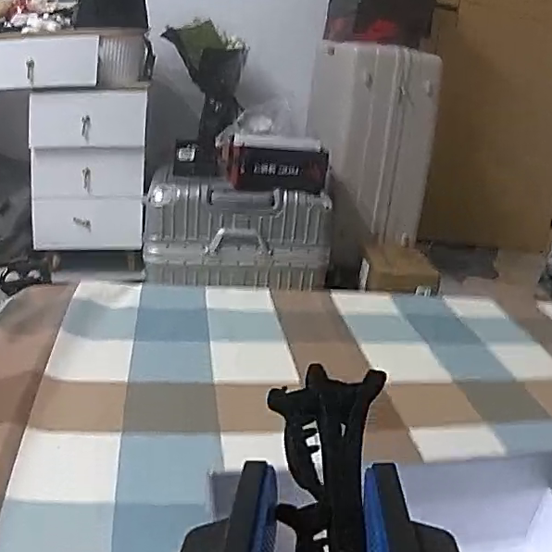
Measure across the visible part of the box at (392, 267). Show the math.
True size ≈ 20.5 cm
Edges: (361, 265), (437, 271)
Apparent size = √((437 − 361)² + (271 − 265)²) = 76 px
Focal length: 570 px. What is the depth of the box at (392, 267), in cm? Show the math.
Distance = focal length × true size / apparent size = 570 × 20.5 / 76 = 153.8 cm
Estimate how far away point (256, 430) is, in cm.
36.4
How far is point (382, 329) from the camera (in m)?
0.527
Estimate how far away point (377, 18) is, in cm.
149.8
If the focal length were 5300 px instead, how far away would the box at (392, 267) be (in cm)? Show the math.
Distance = focal length × true size / apparent size = 5300 × 20.5 / 76 = 1429.6 cm
